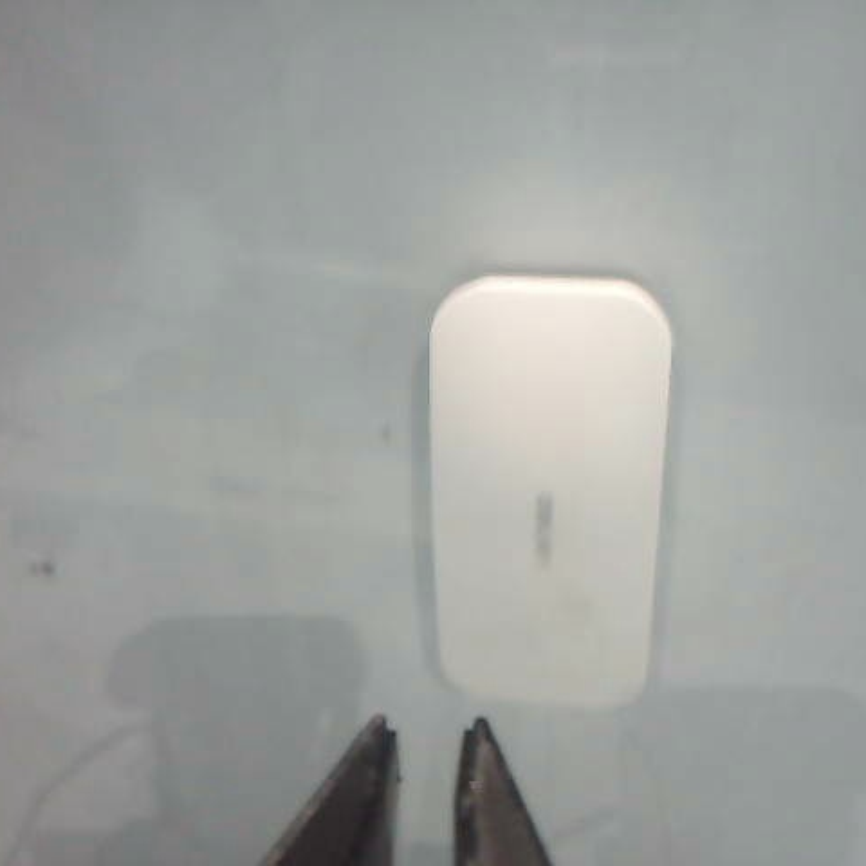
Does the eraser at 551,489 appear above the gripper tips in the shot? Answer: yes
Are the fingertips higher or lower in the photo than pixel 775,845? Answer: higher
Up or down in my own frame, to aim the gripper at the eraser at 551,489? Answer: down
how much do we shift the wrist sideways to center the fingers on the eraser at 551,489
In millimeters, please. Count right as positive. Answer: 19
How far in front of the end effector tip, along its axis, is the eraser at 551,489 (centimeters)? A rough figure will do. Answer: 13
